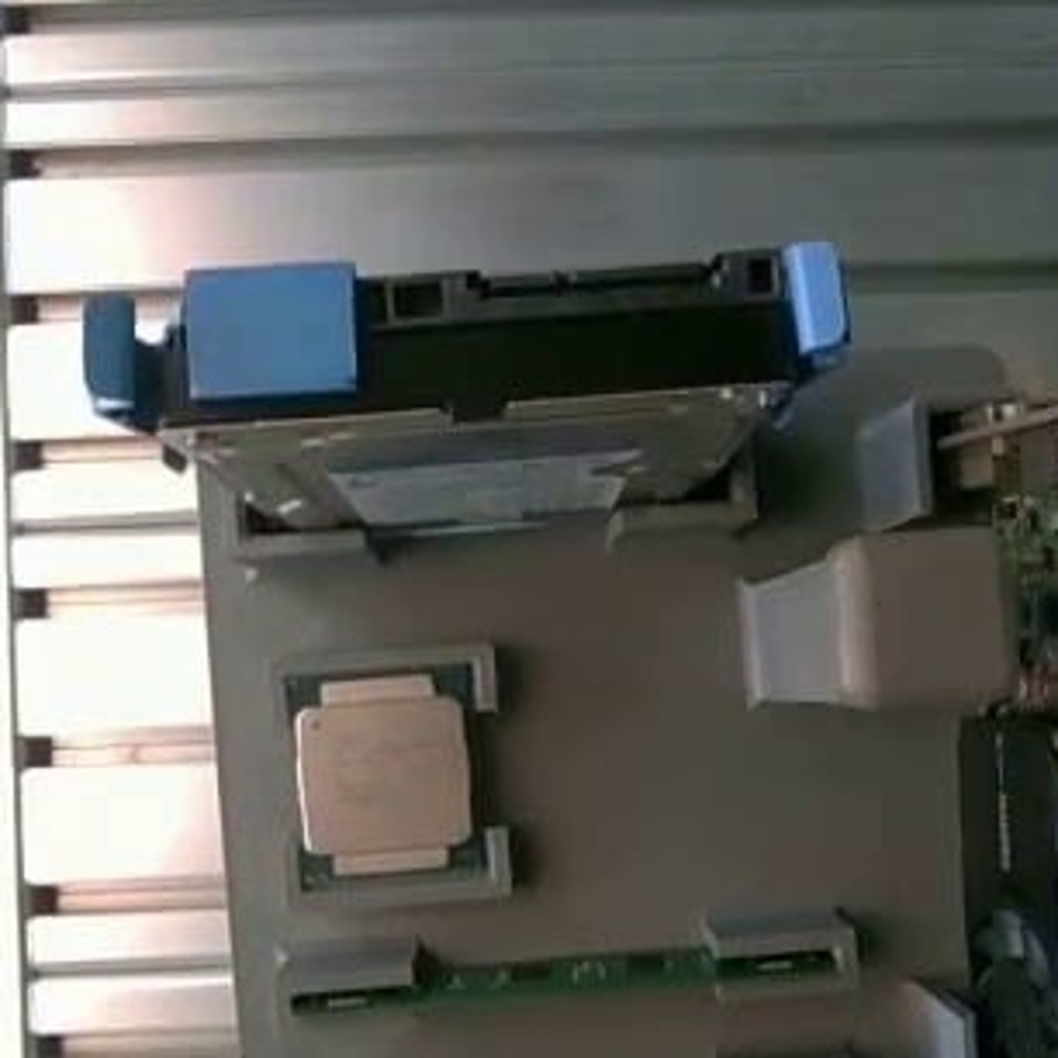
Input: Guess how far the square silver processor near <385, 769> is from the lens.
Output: I'd say 0.345 m.
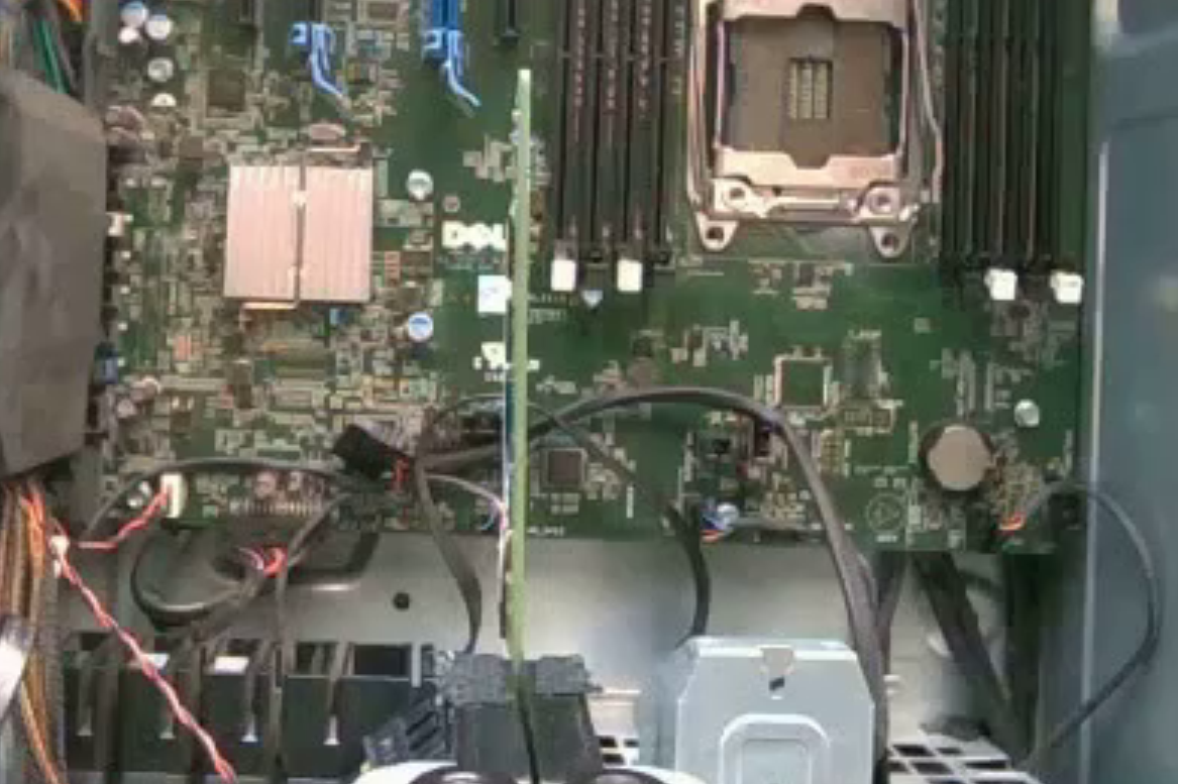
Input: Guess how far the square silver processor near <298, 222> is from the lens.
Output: I'd say 0.369 m.
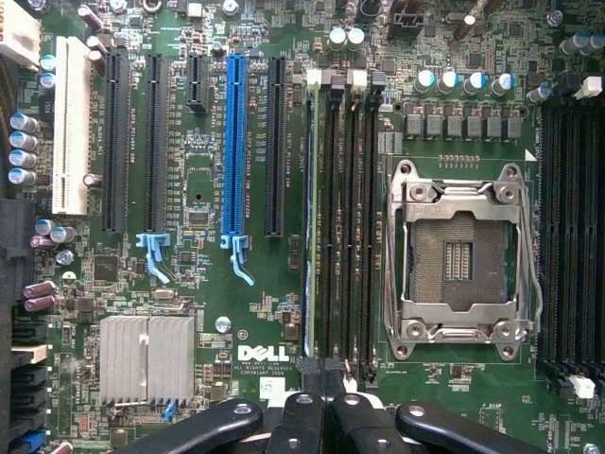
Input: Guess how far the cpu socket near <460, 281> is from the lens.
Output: I'd say 0.193 m.
